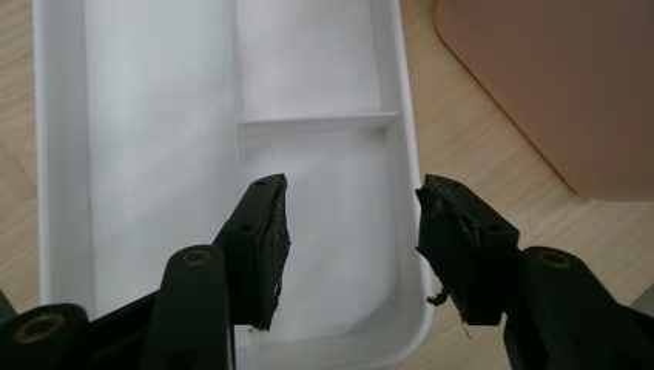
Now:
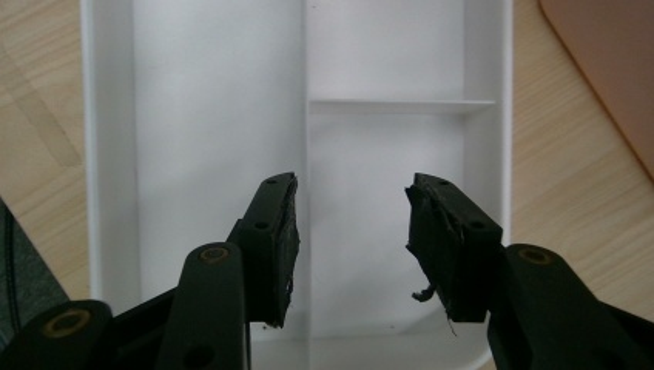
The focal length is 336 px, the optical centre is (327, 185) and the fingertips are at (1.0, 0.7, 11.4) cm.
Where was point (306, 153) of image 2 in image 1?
[243, 171]
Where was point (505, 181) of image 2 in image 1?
[415, 180]
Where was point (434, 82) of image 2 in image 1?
[352, 100]
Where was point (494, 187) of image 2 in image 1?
[407, 191]
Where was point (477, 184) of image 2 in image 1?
[398, 187]
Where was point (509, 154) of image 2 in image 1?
[416, 159]
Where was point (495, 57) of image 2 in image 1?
[396, 76]
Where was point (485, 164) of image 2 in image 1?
[400, 168]
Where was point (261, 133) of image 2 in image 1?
[203, 157]
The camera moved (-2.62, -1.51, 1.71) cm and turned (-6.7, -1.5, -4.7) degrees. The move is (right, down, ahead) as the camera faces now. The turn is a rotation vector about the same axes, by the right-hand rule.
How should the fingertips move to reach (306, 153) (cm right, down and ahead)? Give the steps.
Same point in image 1: (243, 171)
Lens distortion: small
With the camera's turn undone = (243, 171) rotated by (6.7, 1.5, 4.7) degrees = (254, 125)
Shift in x = 254 - 306 = -52 px
Pixels from centre = 254 - 327 = -73 px
Depth = (focal length * move right - pixels from centre * move ahead) / shift = (336 * (-2.62) - (-73) * 1.71) / (-52) = (-880.32 - (-124.83)) / (-52) = -755.49 / (-52) = 14.5 cm
Right of the camera = (x - centre x) * depth / focal length = (306 - 327) * 14.5 / 336 = -0.9 cm
Down from the camera = (y - centre y) * depth / focal length = (153 - 185) * 14.5 / 336 = -1.4 cm
From the fingertips = (right, down, depth) - fingertips = (-0.9, -1.4, 14.5) - (1.0, 0.7, 11.4) = (-1.9, -2.1, 3.1) cm
Between the fingers? no
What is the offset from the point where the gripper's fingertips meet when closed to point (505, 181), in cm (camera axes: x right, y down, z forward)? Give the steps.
Same point in image 1: (415, 180)
Lens distortion: small
With the camera's turn undone = (415, 180) rotated by (6.7, 1.5, 4.7) degrees = (427, 148)
Shift in x = 427 - 505 = -78 px
Pixels from centre = 427 - 327 = 100 px
Depth = (focal length * move right - pixels from centre * move ahead) / shift = (336 * (-2.62) - 100 * 1.71) / (-78) = (-880.32 - 171) / (-78) = -1051.32 / (-78) = 13.5 cm
Right of the camera = (x - centre x) * depth / focal length = (505 - 327) * 13.5 / 336 = 7.2 cm
Down from the camera = (y - centre y) * depth / focal length = (181 - 185) * 13.5 / 336 = -0.2 cm
From the fingertips = (right, down, depth) - fingertips = (7.2, -0.2, 13.5) - (1.0, 0.7, 11.4) = (6.2, -0.9, 2.1) cm
Between the fingers? no
